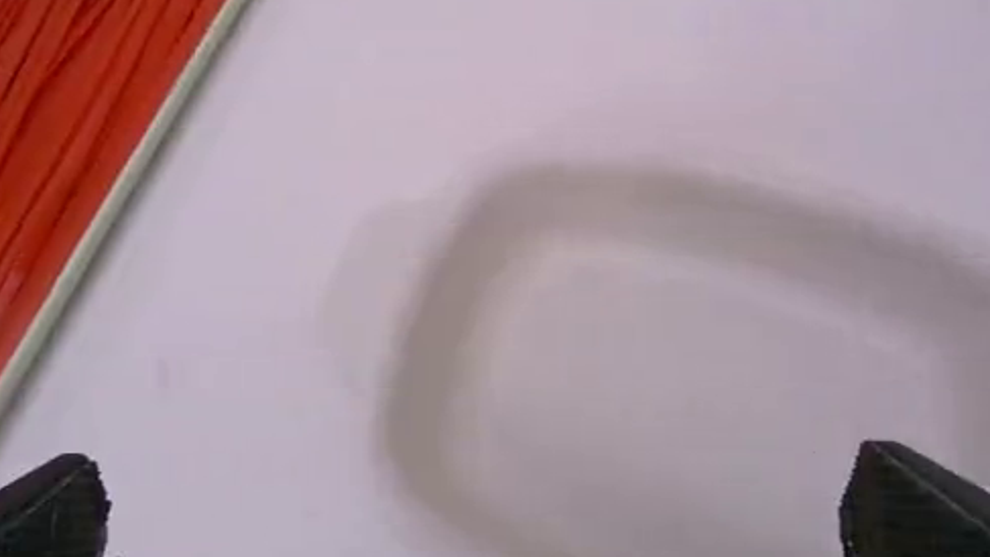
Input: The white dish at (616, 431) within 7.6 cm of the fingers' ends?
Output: No.
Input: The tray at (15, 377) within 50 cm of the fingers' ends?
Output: Yes.
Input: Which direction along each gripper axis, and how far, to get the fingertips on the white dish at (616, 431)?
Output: Right: 4.6 cm, down: 10.9 cm, forward: 13.2 cm.
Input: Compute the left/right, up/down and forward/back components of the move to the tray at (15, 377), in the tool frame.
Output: Left: 17.2 cm, down: 11.5 cm, forward: 16.6 cm.
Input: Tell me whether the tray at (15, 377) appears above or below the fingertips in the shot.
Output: Above.
